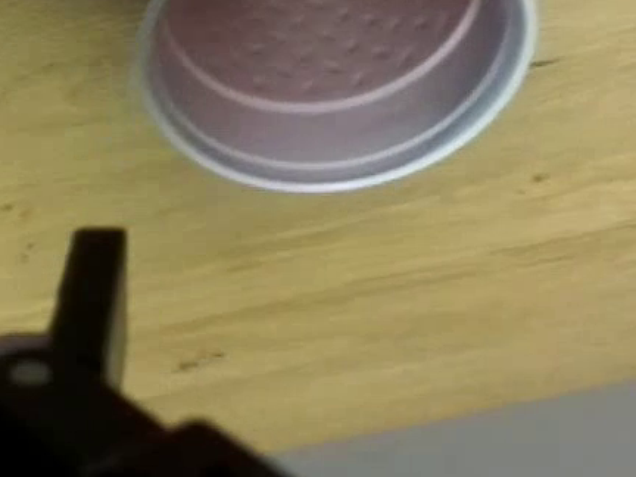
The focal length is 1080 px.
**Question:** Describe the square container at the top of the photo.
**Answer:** The container at the top is round rather than square, with a pinkish-purple inside and a pale rim.

**Question:** Figure out whether pixel [28, 326] or pixel [633, 374] is nearer the camera.
**Answer:** pixel [28, 326]

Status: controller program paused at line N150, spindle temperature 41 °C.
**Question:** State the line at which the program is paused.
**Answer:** Line N150

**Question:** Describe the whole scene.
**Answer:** A shallow, round, pinkish-purple container with a pale rim is partly visible at the top of the frame, resting on a light wood-grain surface. A dark, blurry part of a gripper reaches in from the lower left. A plain grey area shows beyond the wood's edge at the lower right.

**Question:** Find the depth of pixel [200, 336]. Don't use digits.
**Answer:** five hundred sixty-eight millimetres

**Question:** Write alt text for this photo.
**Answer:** A round, pinkish-purple dish with a pale rim sits on a light wooden surface, with a dark gripper at the lower left.

**Question:** Please tell me the depth of the point at pixel [339, 31] as seen from the camera. Don't use digits.
**Answer:** three hundred thirty-three millimetres

**Question:** I'm trying to tell which is farther from the camera, pixel [418, 421] or pixel [465, 220].
**Answer:** pixel [418, 421]

